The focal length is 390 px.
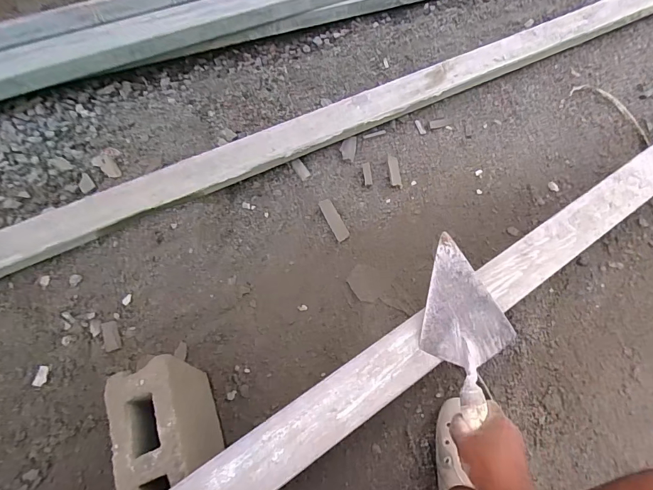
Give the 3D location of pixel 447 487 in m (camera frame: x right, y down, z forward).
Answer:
(0.194, 0.383, 0.600)

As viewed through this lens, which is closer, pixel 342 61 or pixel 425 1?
pixel 342 61

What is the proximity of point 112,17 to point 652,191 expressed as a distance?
3.967 feet

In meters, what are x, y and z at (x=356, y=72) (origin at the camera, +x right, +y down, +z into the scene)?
(0.085, -0.460, 1.039)

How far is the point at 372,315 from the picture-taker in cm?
80.2

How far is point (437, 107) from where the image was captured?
1.025 meters

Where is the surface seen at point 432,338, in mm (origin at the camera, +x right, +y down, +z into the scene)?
(156, 135, 551)

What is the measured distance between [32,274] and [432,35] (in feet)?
3.677

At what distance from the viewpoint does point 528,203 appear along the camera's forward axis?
2.927 feet

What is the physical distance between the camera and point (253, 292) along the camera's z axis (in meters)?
0.856

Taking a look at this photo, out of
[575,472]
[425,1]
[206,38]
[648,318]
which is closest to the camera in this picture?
[575,472]

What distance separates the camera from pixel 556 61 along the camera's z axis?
1.088 meters

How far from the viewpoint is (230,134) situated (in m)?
1.009

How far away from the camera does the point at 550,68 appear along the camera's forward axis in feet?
3.552

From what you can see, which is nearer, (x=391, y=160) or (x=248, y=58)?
(x=391, y=160)

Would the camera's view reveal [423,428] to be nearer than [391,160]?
Yes

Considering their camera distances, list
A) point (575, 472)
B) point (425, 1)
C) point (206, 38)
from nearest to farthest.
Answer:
1. point (575, 472)
2. point (206, 38)
3. point (425, 1)

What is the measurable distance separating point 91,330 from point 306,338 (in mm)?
433

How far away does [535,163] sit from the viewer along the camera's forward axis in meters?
0.956

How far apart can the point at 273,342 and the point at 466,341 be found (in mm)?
406

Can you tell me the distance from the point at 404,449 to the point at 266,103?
856 mm

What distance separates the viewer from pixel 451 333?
543 mm

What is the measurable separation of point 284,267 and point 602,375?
66.7cm
